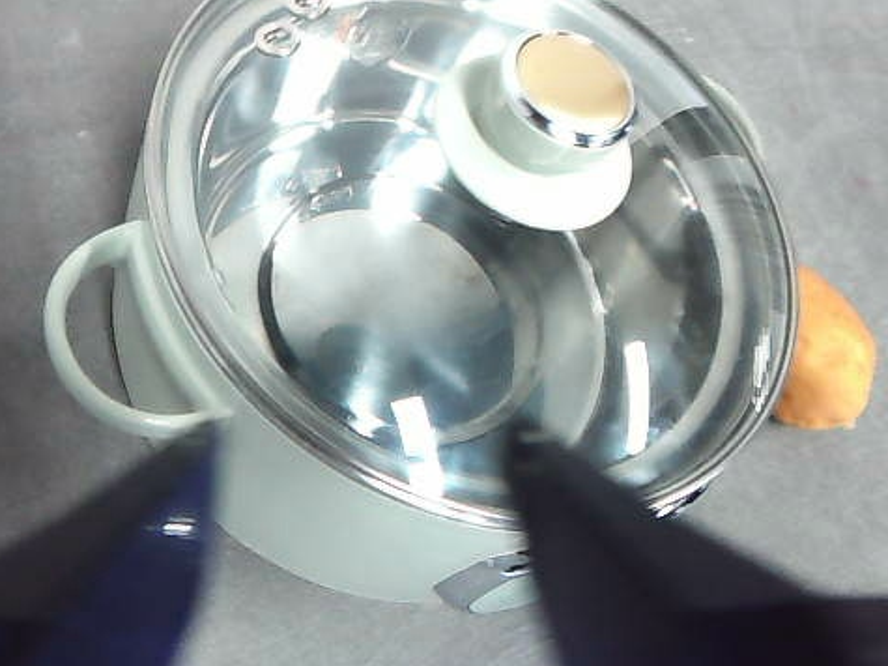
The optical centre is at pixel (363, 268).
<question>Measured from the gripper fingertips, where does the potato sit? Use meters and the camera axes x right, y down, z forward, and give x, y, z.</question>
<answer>(0.233, 0.036, 0.299)</answer>
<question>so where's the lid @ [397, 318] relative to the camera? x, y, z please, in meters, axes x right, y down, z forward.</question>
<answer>(0.015, 0.023, 0.394)</answer>
